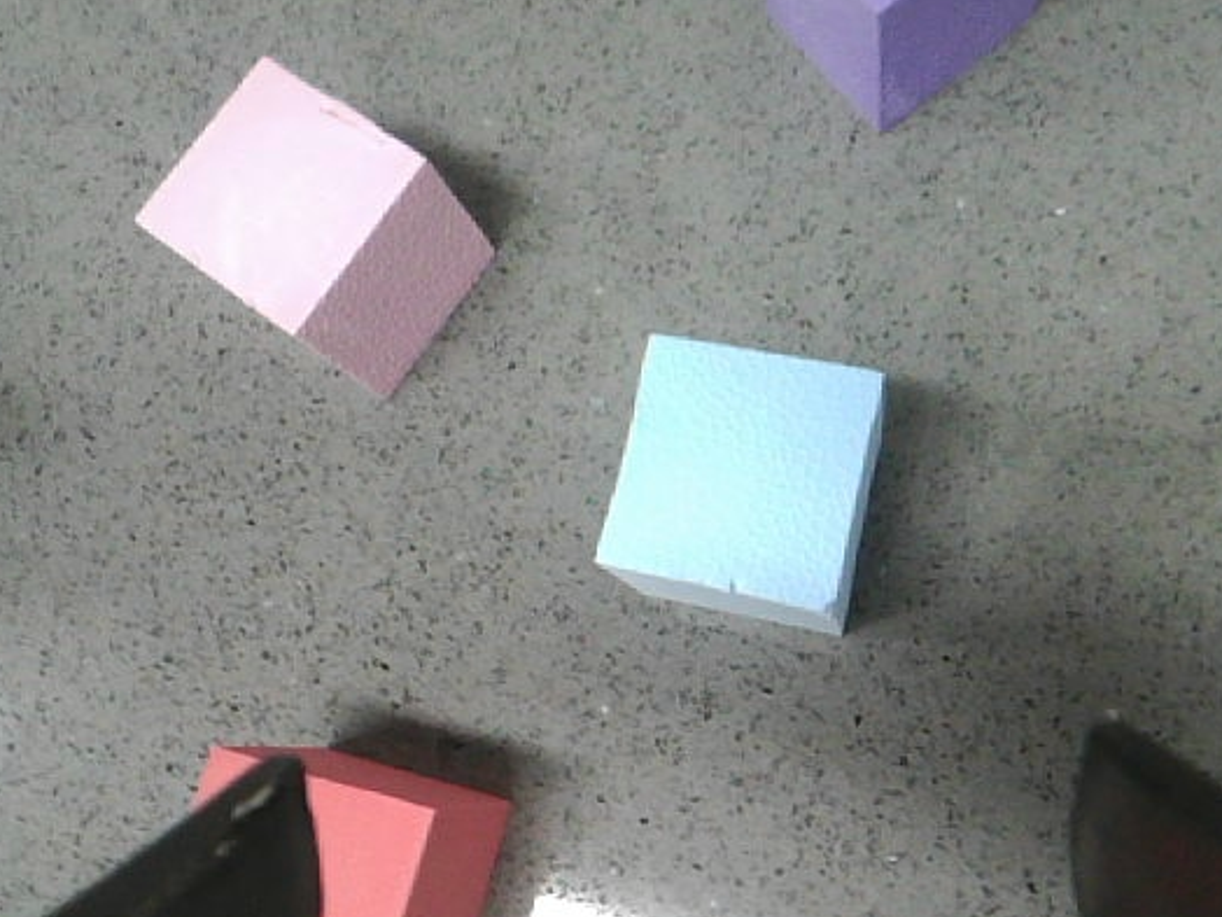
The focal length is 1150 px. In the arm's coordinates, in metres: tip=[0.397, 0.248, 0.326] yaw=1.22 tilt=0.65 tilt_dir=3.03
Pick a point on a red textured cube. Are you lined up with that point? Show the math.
Red textured cube: pixel (409, 843)
Where the gripper would land, going straight down: (853, 831)
Gap right in the image ≈ -0.099 m
Gap up in the image ≈ 0.000 m
Image right, in the arm's axes = (cos(yaw), sin(yaw)) = (cos(1.22), sin(1.22)) = (0.344, 0.939)
Image up, in the arm's axes = (-sin(yaw), cos(yaw)) = (-0.939, 0.344)
Move = gap right × image right + gap up × image up = -0.099 × (0.344, 0.939) + 0.000 × (-0.939, 0.344) = (-0.034, -0.093) m
Goal = tip + move = (0.397, 0.248) + (-0.034, -0.093) = (0.363, 0.155) m
Length of the move = √((-0.034)² + (-0.093)²) = 0.099 m
Lined up (within 0.02 m)? 0.099 ≥ 0.02, so no
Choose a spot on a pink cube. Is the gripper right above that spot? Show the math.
Pink cube: pixel (297, 204)
Where the gripper would land, going straight down: (853, 831)
Gap right in the image ≈ -0.134 m
Gap up in the image ≈ 0.166 m
Image right, in the arm's axes = (cos(yaw), sin(yaw)) = (cos(1.22), sin(1.22)) = (0.344, 0.939)
Image up, in the arm's axes = (-sin(yaw), cos(yaw)) = (-0.939, 0.344)
Move = gap right × image right + gap up × image up = -0.134 × (0.344, 0.939) + 0.166 × (-0.939, 0.344) = (-0.202, -0.069) m
Goal = tip + move = (0.397, 0.248) + (-0.202, -0.069) = (0.195, 0.179) m
Length of the move = √((-0.202)² + (-0.069)²) = 0.213 m
Lined up (within 0.02 m)? 0.213 ≥ 0.02, so no
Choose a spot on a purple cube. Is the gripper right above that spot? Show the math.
Purple cube: pixel (887, 40)
Where the gripper would land, going straight down: (853, 831)
Gap right in the image ≈ 0.024 m
Gap up in the image ≈ 0.204 m
Image right, in the arm's axes = (cos(yaw), sin(yaw)) = (cos(1.22), sin(1.22)) = (0.344, 0.939)
Image up, in the arm's axes = (-sin(yaw), cos(yaw)) = (-0.939, 0.344)
Move = gap right × image right + gap up × image up = 0.024 × (0.344, 0.939) + 0.204 × (-0.939, 0.344) = (-0.183, 0.093) m
Goal = tip + move = (0.397, 0.248) + (-0.183, 0.093) = (0.214, 0.341) m
Length of the move = √((-0.183)² + 0.093²) = 0.205 m
Lined up (within 0.02 m)? 0.205 ≥ 0.02, so no
